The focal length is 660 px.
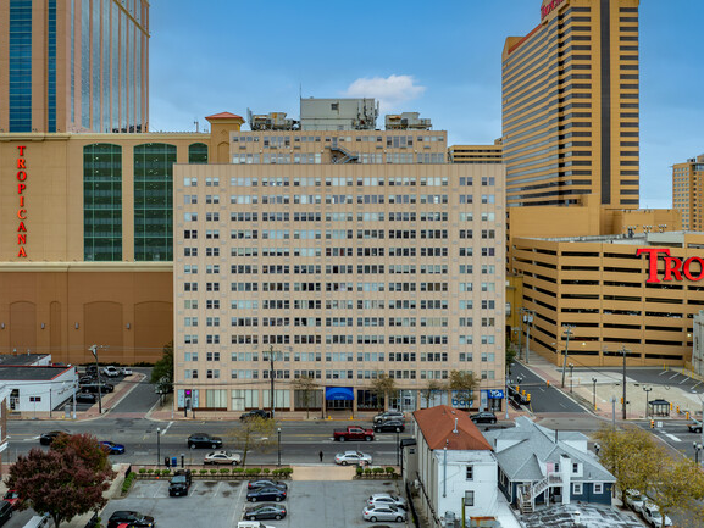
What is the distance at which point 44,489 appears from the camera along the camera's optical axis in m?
45.5

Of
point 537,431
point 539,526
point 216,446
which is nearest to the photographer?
point 539,526

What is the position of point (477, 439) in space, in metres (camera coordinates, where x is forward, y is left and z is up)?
(50.39, -9.57, -13.42)

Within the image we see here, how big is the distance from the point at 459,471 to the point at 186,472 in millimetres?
24743

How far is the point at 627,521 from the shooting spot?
48.6 metres

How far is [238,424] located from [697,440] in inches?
1976

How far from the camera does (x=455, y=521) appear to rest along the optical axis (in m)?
46.2

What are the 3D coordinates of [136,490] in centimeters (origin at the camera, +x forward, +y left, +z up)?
(5598, 1847, -1944)

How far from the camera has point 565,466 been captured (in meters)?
51.5

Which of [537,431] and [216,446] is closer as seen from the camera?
[537,431]

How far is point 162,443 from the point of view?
69.6 metres

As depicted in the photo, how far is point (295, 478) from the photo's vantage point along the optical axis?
58.6 meters

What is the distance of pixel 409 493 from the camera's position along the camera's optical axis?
54.9 meters

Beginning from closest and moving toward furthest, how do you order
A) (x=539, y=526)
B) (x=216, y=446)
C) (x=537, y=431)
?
1. (x=539, y=526)
2. (x=537, y=431)
3. (x=216, y=446)

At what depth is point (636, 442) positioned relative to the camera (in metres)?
52.1

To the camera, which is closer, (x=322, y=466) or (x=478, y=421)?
(x=322, y=466)

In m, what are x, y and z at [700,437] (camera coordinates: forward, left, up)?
(72.11, -37.84, -18.83)

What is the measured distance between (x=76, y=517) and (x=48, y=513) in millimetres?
2223

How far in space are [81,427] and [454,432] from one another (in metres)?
46.7

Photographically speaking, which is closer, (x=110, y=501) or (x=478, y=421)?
(x=110, y=501)

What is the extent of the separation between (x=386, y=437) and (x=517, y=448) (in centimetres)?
2103

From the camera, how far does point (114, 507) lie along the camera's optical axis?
5247 centimetres

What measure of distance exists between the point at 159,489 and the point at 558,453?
33.4 m
